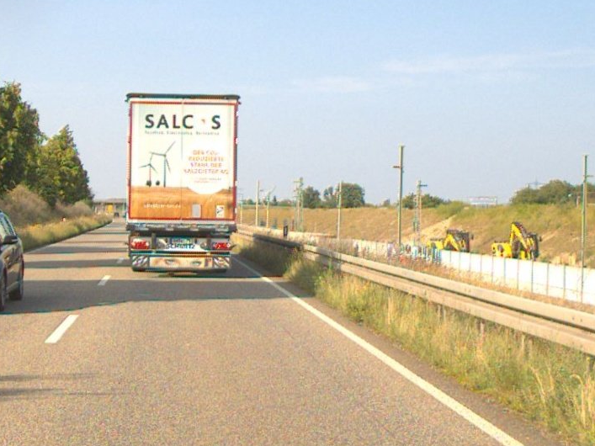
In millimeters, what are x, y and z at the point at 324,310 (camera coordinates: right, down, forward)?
(413, 1306, 21273)

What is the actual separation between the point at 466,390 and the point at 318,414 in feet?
6.50

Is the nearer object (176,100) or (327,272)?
(327,272)

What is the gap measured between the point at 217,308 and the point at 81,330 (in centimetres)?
454

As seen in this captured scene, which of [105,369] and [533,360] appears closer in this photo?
[533,360]

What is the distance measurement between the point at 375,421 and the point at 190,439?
5.34 ft

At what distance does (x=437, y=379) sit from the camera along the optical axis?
12.8m

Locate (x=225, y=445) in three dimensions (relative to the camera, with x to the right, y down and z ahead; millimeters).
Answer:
(-484, 1417, 9071)

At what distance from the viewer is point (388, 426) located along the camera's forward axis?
32.6 ft

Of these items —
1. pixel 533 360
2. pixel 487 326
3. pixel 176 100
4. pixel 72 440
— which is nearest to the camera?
pixel 72 440

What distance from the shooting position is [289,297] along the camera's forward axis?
81.0 ft

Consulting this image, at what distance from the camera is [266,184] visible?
100 feet

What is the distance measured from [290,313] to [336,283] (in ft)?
11.4

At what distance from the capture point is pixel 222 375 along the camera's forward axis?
42.2 ft

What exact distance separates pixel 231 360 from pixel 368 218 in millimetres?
13015

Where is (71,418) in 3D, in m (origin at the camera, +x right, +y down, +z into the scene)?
(-1.70, 1.40, 10.15)

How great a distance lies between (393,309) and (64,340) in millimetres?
4454

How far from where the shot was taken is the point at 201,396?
11.4m

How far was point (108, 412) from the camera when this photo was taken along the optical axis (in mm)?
10462

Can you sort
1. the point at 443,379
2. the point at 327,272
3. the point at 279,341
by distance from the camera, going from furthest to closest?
the point at 327,272, the point at 279,341, the point at 443,379

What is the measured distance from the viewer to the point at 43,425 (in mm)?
9757

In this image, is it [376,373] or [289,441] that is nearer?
[289,441]

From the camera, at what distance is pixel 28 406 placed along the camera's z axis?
1058 cm
